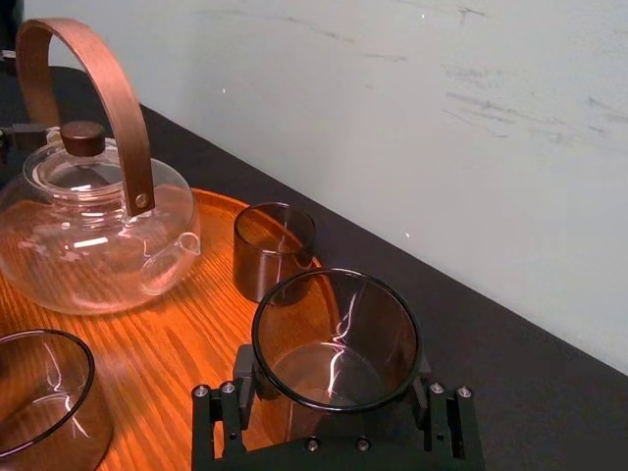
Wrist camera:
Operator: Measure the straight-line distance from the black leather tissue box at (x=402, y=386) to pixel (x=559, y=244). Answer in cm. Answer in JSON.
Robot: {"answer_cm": null}
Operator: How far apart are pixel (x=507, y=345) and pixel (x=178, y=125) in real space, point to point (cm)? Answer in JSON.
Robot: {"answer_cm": 52.7}
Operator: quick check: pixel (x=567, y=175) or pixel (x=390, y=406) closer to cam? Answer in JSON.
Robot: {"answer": "pixel (x=390, y=406)"}
